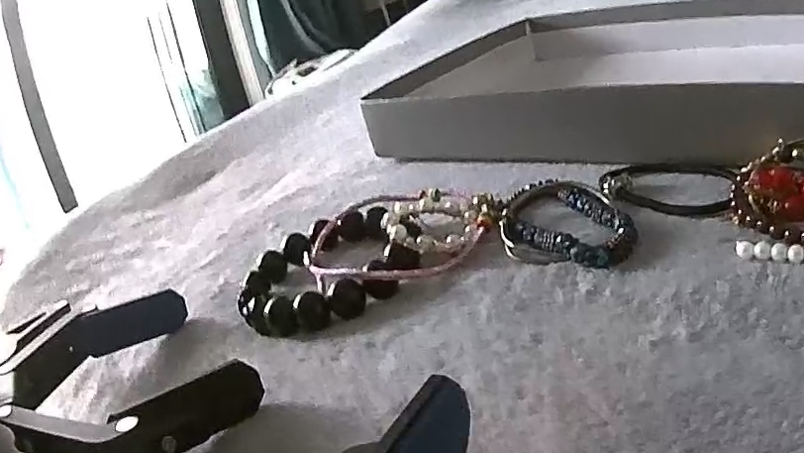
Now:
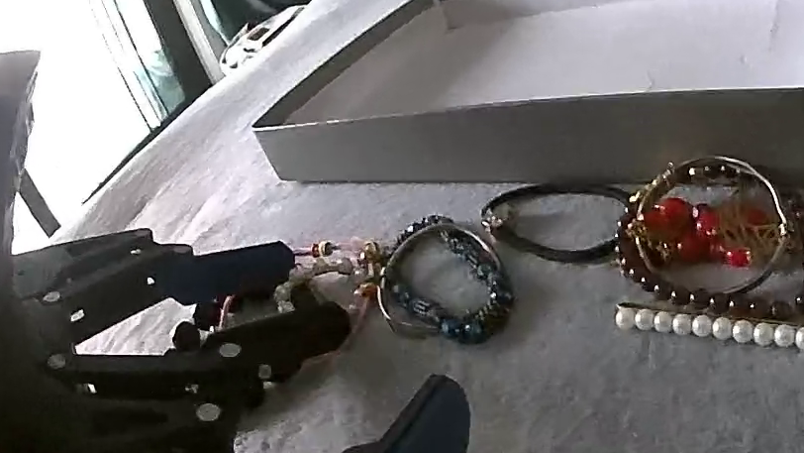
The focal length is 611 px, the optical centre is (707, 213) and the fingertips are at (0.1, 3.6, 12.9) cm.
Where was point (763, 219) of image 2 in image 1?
out of view
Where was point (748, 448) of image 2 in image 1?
out of view
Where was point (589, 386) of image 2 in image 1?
[717, 292]
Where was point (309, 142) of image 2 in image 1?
[417, 117]
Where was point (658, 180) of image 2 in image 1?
[767, 156]
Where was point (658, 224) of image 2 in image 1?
[769, 186]
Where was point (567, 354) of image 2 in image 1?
[693, 273]
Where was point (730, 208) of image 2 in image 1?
out of view
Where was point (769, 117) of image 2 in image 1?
out of view
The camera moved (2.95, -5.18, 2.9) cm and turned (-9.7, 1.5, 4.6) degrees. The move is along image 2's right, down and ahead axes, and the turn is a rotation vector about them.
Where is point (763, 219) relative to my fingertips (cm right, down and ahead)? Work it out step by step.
Match in image 1: out of view, so can't triangulate
Estimated depth: about 18.3 cm
Right of the camera = (x - centre x) * depth / focal length = (763 - 707) * 18.3 / 611 = 1.7 cm
Down from the camera = (y - centre y) * depth / focal length = (219 - 213) * 18.3 / 611 = 0.2 cm
Offset = (right, down, depth) - fingertips = (1.7, 0.2, 18.3) - (0.1, 3.6, 12.9) = (1.6, -3.4, 5.4) cm
Between the fingers? no
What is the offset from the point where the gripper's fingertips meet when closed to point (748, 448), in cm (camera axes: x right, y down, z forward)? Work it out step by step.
Match in image 1: out of view, so can't triangulate
Estimated depth: about 13.0 cm
Right of the camera: about 0.9 cm
Down from the camera: about 5.3 cm
Offset = (right, down, depth) - fingertips = (0.9, 5.3, 13.0) - (0.1, 3.6, 12.9) = (0.8, 1.7, 0.1) cm
Between the fingers? maybe
